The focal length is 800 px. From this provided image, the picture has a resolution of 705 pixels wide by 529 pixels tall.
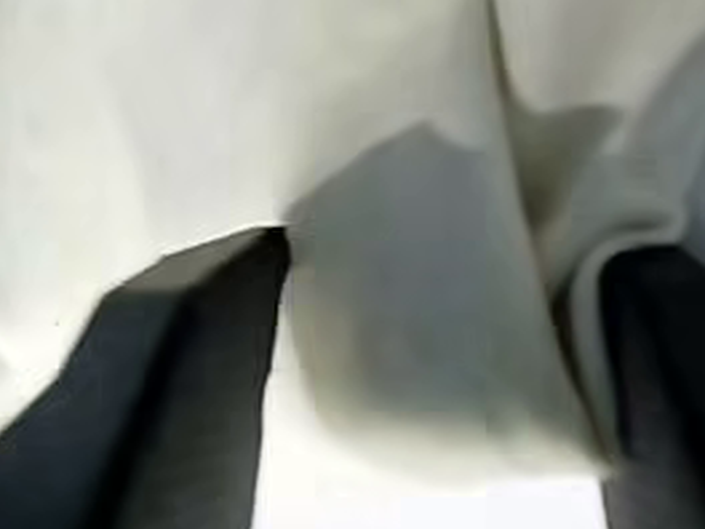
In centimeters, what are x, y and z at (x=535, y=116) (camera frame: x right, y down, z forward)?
(1.9, -1.6, 8.2)

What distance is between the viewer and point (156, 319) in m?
0.076

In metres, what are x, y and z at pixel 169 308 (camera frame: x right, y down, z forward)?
(-0.016, 0.004, 0.077)

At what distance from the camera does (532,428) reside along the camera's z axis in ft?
0.260

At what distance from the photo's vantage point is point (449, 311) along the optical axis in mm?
86

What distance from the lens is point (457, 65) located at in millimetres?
85

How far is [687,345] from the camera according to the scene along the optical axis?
0.065m

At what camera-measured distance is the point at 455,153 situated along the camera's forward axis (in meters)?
0.086

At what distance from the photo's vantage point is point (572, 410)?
0.077 metres

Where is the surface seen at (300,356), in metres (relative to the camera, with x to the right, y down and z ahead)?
(-0.006, 0.011, 0.102)

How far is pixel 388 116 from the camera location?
92mm

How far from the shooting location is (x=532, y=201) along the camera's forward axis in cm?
8.3
